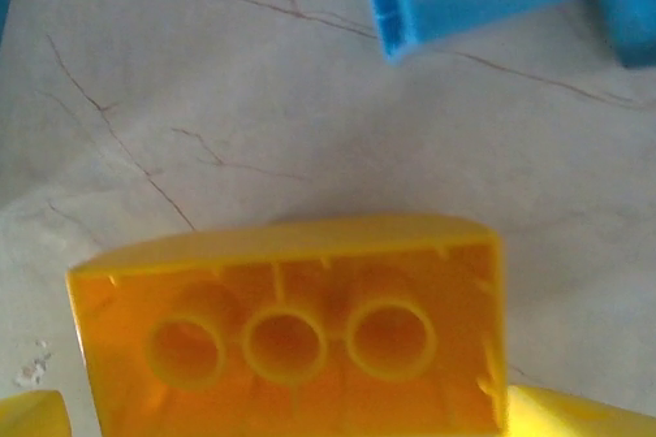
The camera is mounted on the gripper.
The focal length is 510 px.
[request] What does the arm have to do, in the gripper's frame, to bring its fingertips to the long yellow brick seen at 292,332?
A: right 2 millimetres, then down 21 millimetres, then back 2 millimetres
B: right 2 millimetres, then up 21 millimetres, then back 2 millimetres
[reply] B
